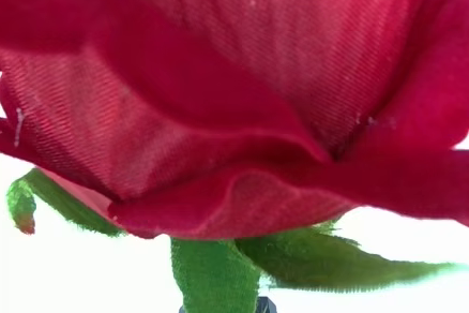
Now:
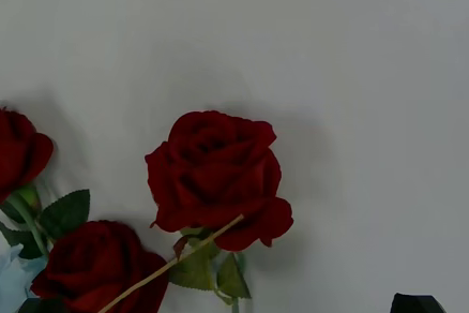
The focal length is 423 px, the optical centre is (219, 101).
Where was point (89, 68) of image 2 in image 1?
out of view
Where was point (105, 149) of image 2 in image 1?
out of view
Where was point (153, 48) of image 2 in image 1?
out of view
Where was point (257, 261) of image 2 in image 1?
out of view
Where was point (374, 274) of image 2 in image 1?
out of view
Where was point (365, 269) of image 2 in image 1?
out of view
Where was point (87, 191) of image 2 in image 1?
out of view
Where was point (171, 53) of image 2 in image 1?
out of view
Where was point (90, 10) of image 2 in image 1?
out of view
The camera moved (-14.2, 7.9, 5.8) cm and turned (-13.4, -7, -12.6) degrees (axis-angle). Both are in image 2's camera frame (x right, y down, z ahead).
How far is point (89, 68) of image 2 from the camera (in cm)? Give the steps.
In image 1: out of view, so can't triangulate
Depth ≈ 30.7 cm
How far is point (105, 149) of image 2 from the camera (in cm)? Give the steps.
In image 1: out of view, so can't triangulate
Depth ≈ 32.2 cm
